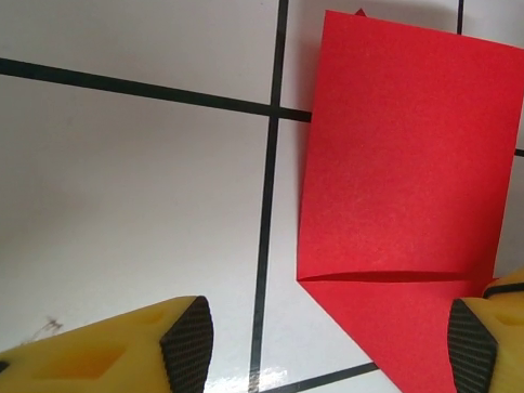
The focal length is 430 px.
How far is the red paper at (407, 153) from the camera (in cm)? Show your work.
True size ≈ 13.5 cm
Endpoints: (373, 360), (429, 29)
Size in pixels = sqrt((429 - 373)^2 + (360 - 29)^2) = 336 px
Depth = focal length * true size / size in pixels = 430 * 13.5 / 336 = 17.3 cm
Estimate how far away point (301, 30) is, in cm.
15.6
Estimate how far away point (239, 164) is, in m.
0.14
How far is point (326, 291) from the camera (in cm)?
16.3
